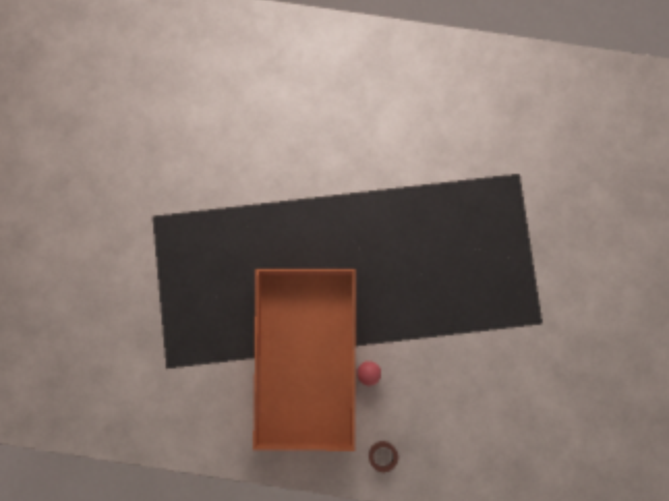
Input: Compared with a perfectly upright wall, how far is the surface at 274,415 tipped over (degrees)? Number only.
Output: 90
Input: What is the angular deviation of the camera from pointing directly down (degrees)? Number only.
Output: 10
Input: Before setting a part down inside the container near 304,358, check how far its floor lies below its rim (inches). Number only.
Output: 1.9
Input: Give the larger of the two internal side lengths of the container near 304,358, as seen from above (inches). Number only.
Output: 10.8
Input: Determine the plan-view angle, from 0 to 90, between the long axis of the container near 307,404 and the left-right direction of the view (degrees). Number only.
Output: 90
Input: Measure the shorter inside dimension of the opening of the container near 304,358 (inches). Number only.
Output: 5.9
